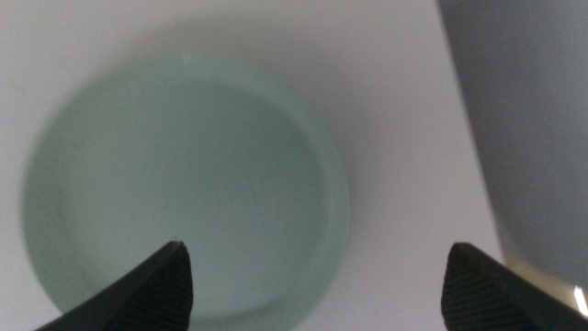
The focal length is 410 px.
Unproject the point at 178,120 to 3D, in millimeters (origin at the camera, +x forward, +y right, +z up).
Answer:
(253, -70, 27)

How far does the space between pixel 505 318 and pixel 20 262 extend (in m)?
0.277

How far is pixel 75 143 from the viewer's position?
0.833 feet

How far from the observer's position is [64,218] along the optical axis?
255mm

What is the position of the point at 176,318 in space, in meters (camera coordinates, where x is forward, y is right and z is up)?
(0.107, -0.030, -0.039)

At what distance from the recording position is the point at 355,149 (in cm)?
25.4

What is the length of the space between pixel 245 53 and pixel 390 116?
0.313 feet

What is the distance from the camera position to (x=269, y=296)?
26.0 centimetres

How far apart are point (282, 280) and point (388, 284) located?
0.218 ft

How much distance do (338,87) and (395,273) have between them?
0.121 meters

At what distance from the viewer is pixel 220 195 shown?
10.08 inches

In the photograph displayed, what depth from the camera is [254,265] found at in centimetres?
25.9

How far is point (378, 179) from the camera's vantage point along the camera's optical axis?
25.6 centimetres

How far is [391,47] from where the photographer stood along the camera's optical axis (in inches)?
9.88

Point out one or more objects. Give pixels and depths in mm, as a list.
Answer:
- mint green bowl (184, 184): 256 mm
